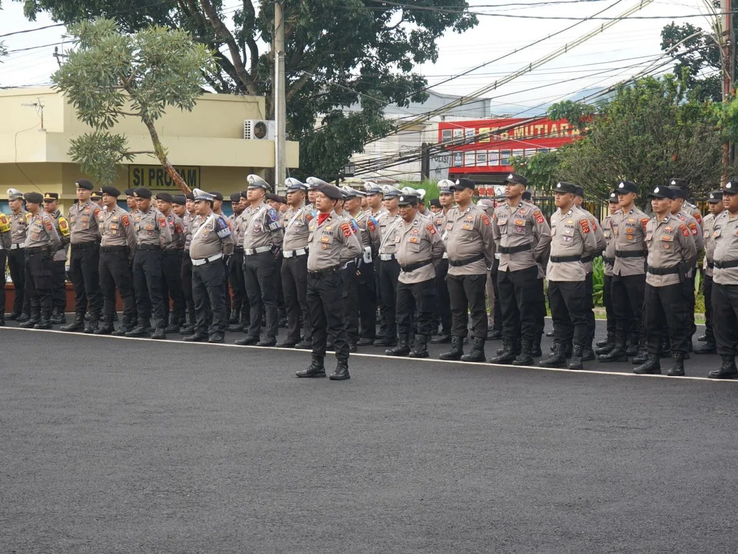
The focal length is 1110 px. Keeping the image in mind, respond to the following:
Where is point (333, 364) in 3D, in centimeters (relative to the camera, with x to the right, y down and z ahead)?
(-37, 91, 1155)

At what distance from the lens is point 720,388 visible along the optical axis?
981cm

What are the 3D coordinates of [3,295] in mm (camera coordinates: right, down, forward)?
(-5275, 271, 15997)

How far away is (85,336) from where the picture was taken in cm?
1438

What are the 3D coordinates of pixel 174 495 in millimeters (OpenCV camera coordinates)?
(-1030, 1158, 5890)

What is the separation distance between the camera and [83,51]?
21821mm

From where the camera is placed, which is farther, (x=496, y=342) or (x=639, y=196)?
(x=639, y=196)

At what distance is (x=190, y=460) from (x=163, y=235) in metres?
8.24

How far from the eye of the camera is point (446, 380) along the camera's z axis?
34.0 feet

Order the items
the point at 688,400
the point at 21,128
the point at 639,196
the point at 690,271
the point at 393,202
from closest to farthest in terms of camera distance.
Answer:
1. the point at 688,400
2. the point at 690,271
3. the point at 393,202
4. the point at 639,196
5. the point at 21,128

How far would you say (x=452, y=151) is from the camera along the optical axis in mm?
46767

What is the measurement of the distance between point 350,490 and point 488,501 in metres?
0.76

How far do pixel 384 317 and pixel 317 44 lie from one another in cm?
1693

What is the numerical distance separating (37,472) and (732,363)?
6.78 m

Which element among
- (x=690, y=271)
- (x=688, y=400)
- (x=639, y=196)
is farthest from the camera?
(x=639, y=196)

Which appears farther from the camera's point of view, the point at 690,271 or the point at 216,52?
the point at 216,52

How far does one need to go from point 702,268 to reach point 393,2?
1576 cm

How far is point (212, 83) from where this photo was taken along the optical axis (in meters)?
30.8

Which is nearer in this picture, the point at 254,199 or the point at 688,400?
the point at 688,400

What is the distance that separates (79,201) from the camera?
49.6ft

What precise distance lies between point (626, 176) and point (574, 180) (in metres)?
1.21

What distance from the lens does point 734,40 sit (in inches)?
843

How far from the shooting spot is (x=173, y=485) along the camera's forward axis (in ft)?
20.0
